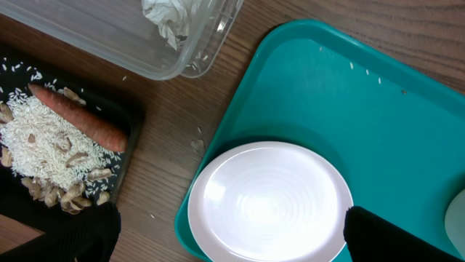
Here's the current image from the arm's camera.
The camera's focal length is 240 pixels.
how much further forward from the gripper tips to the plate near <270, 200>
Roughly is fine. Write numbers in words.
one hundred fifty millimetres

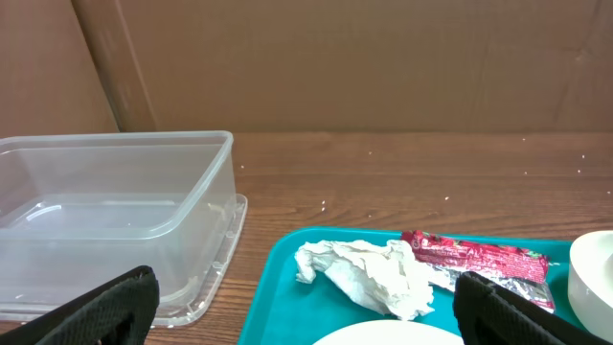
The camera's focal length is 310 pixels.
how much further forward from the gripper tips to the bowl near <590, 274>
Roughly is fine. Write numbers in words.
one hundred four millimetres

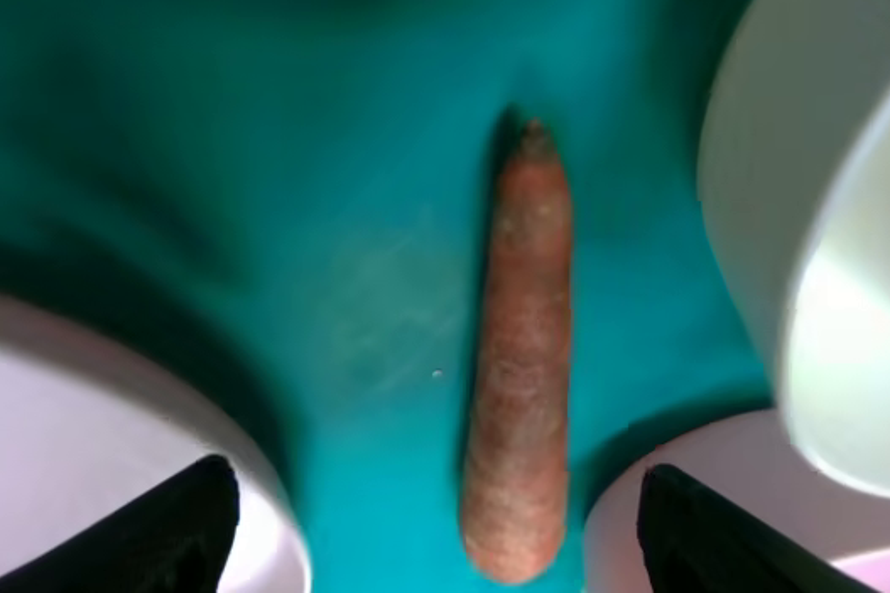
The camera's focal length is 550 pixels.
how much further forward from the gripper tips to the carrot near <515, 455>
Roughly is fine. Write numbers in words.
twenty-two millimetres

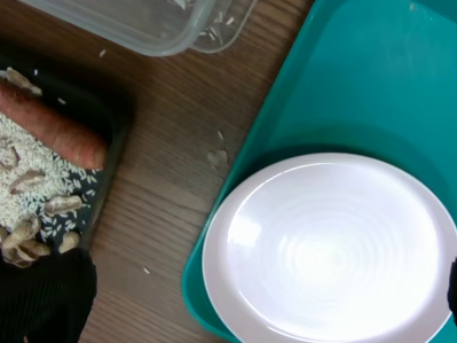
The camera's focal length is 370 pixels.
how much further forward from the gripper tips to the carrot near <64, 135>
Roughly is fine. Write numbers in words.
one hundred fifty-five millimetres

